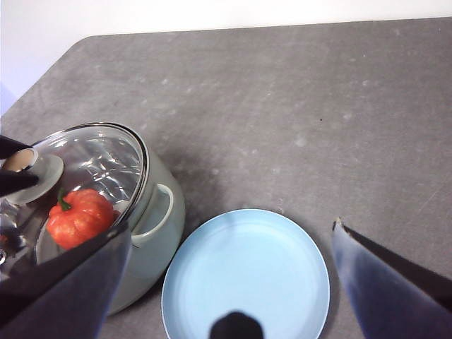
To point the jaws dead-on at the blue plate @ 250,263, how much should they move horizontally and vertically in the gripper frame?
Right 1.0 in / down 7.6 in.
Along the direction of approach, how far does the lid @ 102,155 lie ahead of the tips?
About 13.4 in.
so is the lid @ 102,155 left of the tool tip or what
Yes.
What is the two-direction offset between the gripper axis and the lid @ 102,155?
Left 7.6 in / down 3.3 in.
